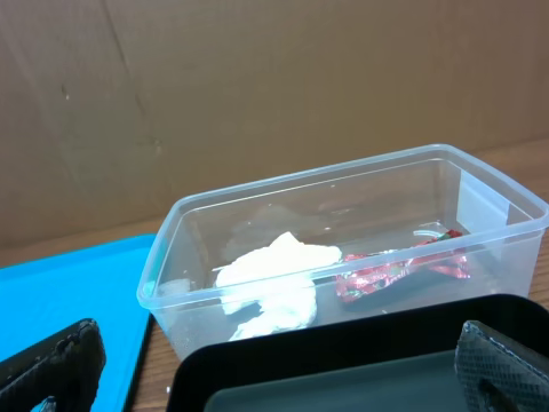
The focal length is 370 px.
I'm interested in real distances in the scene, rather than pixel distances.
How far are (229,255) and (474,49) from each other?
0.469 m

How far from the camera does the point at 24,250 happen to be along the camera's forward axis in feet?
2.106

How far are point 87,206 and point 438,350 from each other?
57.8 centimetres

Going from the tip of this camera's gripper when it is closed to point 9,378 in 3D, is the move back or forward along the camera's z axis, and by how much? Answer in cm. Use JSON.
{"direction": "back", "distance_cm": 3.0}

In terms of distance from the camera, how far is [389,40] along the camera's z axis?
21.13 inches

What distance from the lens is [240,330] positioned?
0.306m

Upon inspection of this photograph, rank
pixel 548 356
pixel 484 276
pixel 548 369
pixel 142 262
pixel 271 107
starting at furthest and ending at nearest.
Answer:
pixel 271 107 > pixel 142 262 > pixel 484 276 > pixel 548 356 > pixel 548 369

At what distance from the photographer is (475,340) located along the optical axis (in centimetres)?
8.6

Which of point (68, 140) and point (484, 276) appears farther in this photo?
point (68, 140)

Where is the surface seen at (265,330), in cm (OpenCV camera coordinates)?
(-0.7, 10.4, 31.1)

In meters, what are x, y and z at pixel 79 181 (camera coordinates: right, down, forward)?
(-0.322, -0.041, 0.614)

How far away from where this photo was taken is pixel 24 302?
1.581ft

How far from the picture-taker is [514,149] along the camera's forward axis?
594 mm

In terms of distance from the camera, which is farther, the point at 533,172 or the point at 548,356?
the point at 533,172

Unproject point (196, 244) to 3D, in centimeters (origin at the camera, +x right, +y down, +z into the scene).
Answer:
(-9.0, 4.4, 43.1)

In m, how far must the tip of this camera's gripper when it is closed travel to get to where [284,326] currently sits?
0.226

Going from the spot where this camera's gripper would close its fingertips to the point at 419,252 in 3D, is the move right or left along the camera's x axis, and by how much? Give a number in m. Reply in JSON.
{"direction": "right", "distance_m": 0.102}

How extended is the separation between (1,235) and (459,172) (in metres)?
0.734

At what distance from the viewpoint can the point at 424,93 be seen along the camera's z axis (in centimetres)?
57.3

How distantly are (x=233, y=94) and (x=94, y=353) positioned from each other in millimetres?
513

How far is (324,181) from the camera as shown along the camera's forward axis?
1.426 ft

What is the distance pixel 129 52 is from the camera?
527mm

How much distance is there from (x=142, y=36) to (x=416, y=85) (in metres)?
0.411

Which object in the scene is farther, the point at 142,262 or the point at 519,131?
the point at 519,131

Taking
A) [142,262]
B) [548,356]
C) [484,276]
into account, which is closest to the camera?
[548,356]

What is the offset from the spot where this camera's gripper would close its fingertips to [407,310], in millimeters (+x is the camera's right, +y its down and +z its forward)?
(99, 44, 180)

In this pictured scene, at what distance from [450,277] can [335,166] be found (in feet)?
0.629
